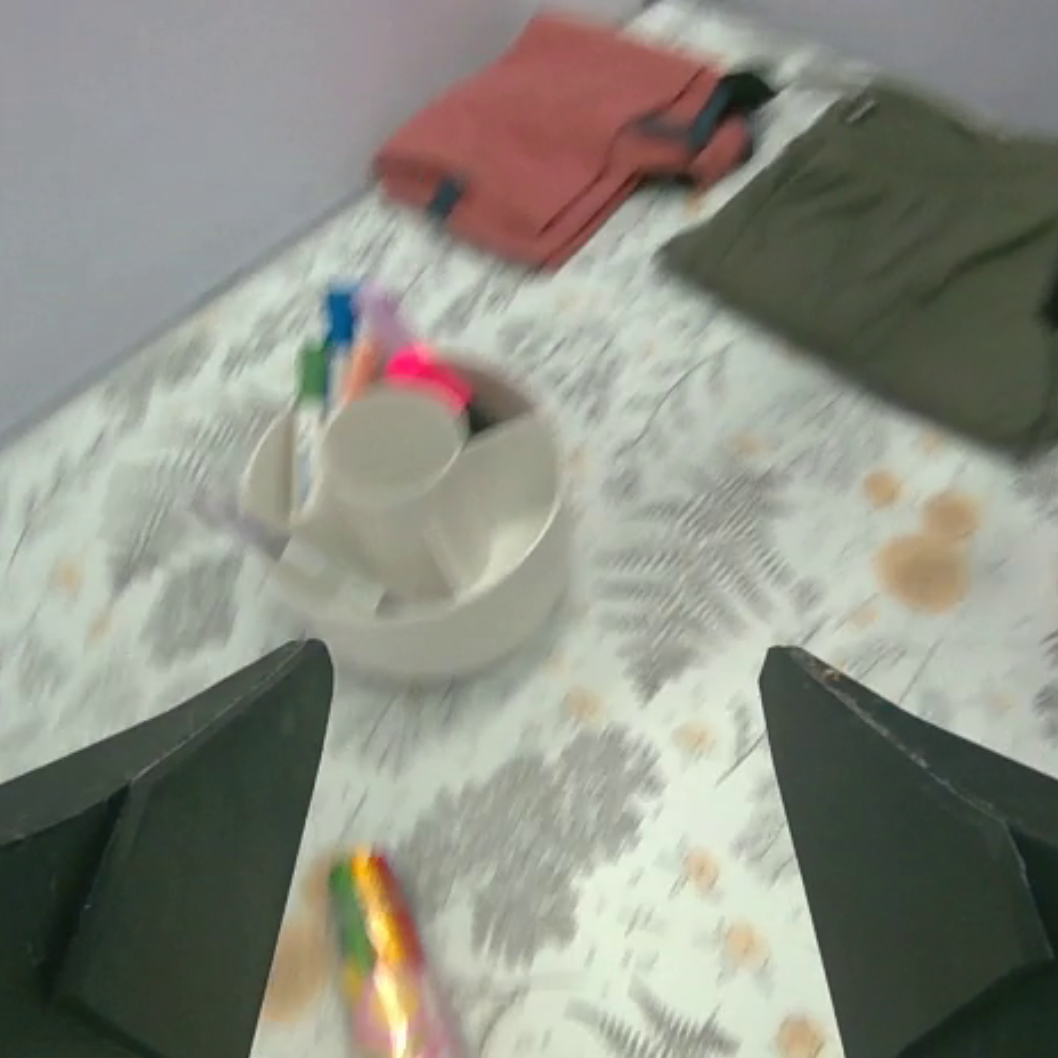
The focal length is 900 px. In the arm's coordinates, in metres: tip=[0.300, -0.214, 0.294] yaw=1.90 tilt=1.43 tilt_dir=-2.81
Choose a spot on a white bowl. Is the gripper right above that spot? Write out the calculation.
White bowl: pixel (507, 523)
Going straight down, the gripper lands at: (582, 936)
Error right in the image ~ -0.034 m
Error up in the image ~ 0.183 m
Image right, in the arm's axes = (cos(yaw), sin(yaw)) = (cos(1.90), sin(1.90)) = (-0.323, 0.946)
Image up, in the arm's axes = (-sin(yaw), cos(yaw)) = (-0.946, -0.323)
Move = error right * image right + error up * image up = -0.034 * (-0.323, 0.946) + 0.183 * (-0.946, -0.323) = (-0.162, -0.091) m
Goal = tip + move = (0.300, -0.214) + (-0.162, -0.091) = (0.138, -0.305) m
Distance to move = sqrt((-0.162)**2 + (-0.091)**2) = 0.186 m
Lined up (within 0.02 m)? 0.186 >= 0.02, so no
